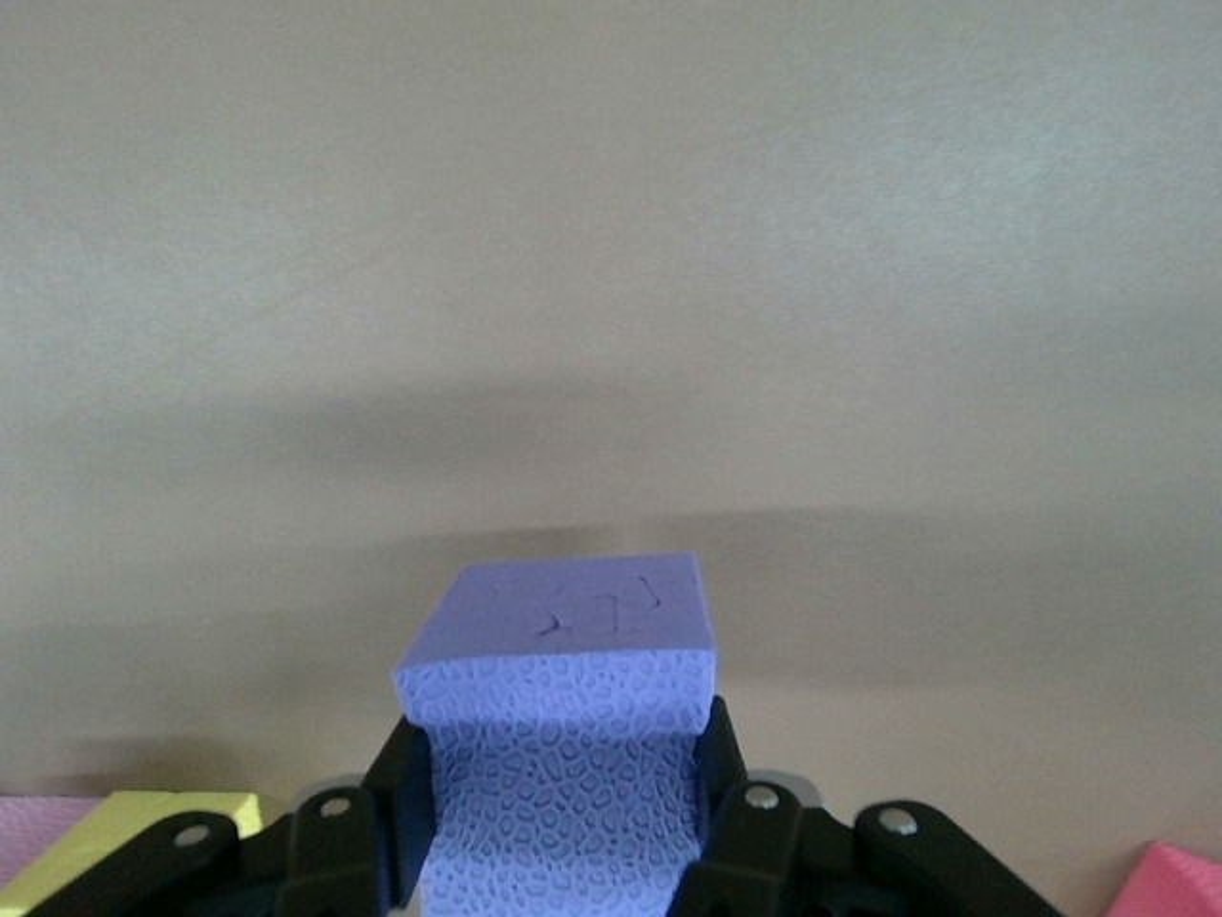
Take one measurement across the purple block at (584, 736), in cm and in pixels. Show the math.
True span ≈ 5.1 cm
Edges: (428, 736), (699, 736)
Span in the image = 699 − 428 = 271 px
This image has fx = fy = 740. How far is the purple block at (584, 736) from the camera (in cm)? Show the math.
Distance from the camera = focal length × true span ÷ span in the image = 740 × 5.1 ÷ 271 = 13.9 cm
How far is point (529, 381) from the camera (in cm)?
25.5
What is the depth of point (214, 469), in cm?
27.0
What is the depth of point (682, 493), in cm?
25.9
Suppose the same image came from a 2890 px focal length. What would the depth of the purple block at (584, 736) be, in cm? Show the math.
Distance from the camera = focal length × true span ÷ span in the image = 2890 × 5.1 ÷ 271 = 54.4 cm
